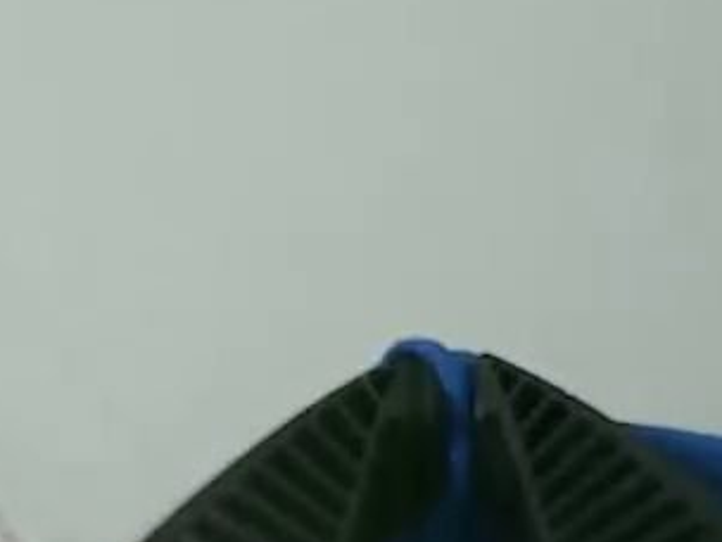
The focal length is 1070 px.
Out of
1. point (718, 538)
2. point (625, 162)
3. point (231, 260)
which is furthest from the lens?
point (231, 260)

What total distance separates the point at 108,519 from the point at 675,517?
0.540 metres

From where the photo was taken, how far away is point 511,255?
51.6cm

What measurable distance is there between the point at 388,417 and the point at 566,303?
0.411 m

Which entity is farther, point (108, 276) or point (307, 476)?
point (108, 276)

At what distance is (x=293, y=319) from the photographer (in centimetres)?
54.8

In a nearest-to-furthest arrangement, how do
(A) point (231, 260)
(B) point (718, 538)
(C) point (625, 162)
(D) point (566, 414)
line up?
(B) point (718, 538), (D) point (566, 414), (C) point (625, 162), (A) point (231, 260)

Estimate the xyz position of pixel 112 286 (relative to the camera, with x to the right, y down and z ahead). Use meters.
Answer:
(-0.122, 0.007, 0.560)

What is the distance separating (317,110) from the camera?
51.1 cm

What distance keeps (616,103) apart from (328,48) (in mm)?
136

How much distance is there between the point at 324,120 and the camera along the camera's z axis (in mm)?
512

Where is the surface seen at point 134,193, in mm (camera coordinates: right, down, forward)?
(-109, -38, 542)

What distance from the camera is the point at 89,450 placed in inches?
23.32

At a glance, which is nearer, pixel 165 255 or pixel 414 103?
pixel 414 103

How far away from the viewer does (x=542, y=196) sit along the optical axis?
504mm

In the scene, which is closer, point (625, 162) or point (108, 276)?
point (625, 162)

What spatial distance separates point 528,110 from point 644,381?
0.488ft

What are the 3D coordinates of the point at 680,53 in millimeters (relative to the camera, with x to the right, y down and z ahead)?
(145, -99, 470)

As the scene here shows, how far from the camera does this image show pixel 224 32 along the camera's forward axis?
1.664 feet

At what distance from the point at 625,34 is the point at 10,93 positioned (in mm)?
293

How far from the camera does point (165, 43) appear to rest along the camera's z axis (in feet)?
1.687

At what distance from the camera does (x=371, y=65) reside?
0.499m

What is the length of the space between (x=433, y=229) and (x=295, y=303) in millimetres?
80
